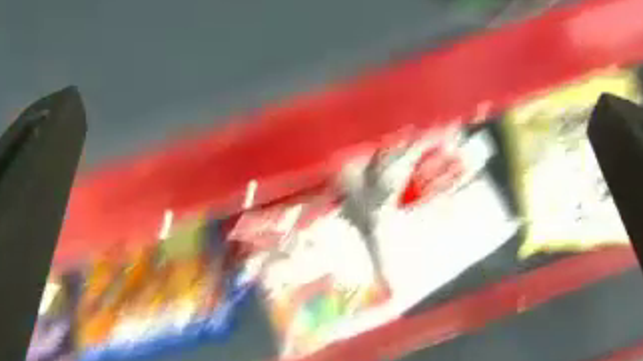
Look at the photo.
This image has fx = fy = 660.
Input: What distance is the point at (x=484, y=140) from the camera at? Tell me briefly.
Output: 70 cm or so.
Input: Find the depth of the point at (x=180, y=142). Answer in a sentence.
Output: I'd estimate 28 cm.
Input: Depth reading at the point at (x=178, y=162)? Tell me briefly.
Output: Roughly 29 cm.
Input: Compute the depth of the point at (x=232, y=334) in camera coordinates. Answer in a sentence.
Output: It's 66 cm away.
